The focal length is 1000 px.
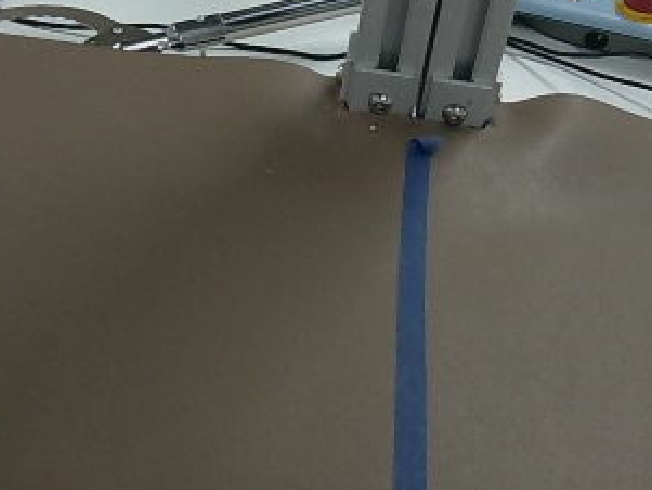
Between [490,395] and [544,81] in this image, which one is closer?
[490,395]

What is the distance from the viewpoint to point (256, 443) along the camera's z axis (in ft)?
1.01

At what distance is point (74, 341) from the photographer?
0.33 meters

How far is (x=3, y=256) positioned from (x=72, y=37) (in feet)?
1.11

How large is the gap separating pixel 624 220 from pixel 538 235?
4.1cm

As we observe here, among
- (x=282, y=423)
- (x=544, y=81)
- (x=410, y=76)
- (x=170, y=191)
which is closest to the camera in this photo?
(x=282, y=423)

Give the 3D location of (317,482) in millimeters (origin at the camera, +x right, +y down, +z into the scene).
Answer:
(-2, 69, 302)

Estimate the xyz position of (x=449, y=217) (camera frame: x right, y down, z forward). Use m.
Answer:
(0.049, -0.011, 0.396)

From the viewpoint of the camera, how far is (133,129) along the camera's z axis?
16.35 inches

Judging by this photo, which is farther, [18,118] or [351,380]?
[18,118]

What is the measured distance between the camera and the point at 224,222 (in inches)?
14.93

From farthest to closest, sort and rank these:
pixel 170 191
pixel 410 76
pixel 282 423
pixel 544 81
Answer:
pixel 544 81
pixel 410 76
pixel 170 191
pixel 282 423

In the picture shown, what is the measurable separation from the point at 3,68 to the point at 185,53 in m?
0.21

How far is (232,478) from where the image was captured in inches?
11.77

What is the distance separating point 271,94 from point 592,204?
147 mm

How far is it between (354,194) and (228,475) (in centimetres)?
14.0

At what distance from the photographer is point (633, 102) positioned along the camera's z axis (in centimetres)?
67.1

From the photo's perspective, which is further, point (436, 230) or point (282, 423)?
point (436, 230)

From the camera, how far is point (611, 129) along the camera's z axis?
0.45 metres

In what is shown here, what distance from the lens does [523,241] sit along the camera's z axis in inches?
15.43

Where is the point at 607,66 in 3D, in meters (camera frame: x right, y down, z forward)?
(0.200, -0.127, 0.696)

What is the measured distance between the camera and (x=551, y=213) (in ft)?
1.33

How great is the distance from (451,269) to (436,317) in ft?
0.09
